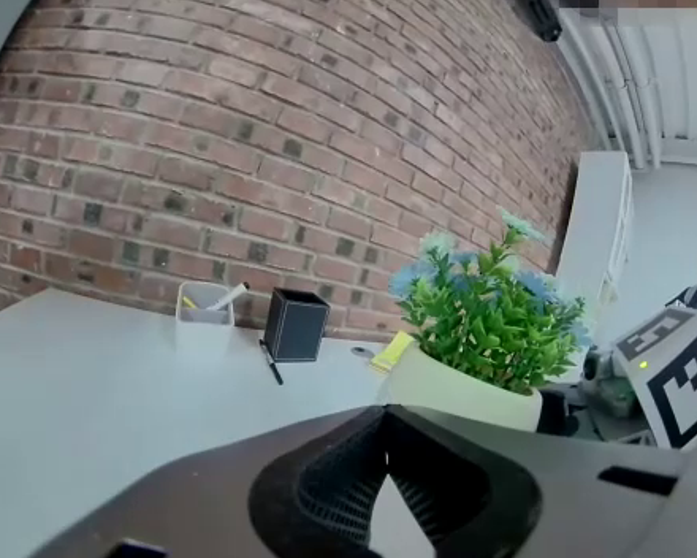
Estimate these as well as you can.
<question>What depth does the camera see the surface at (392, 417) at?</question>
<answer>roughly 3.7 in</answer>
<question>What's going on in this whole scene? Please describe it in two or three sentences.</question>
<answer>A dark gripper reaches in from the bottom of the view over a white tabletop beside a reddish brick wall. On the table are a white container with pens, a black holder with a dark pen lying next to it, something yellow, and a pale pot of green leaves with blue and whitish flowers. At the right there is a panel with a black and white marker pattern, and white pipes run along the upper right.</answer>
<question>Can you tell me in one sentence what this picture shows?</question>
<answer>A robot gripper's camera looks across a white table holding a potted plant, two pen holders and a few small items in front of a brick wall.</answer>
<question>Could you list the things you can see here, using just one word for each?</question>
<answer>Wall, table, plant, pot, holders, pens, gripper, pipes.</answer>
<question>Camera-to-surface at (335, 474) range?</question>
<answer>roughly 2.6 in</answer>
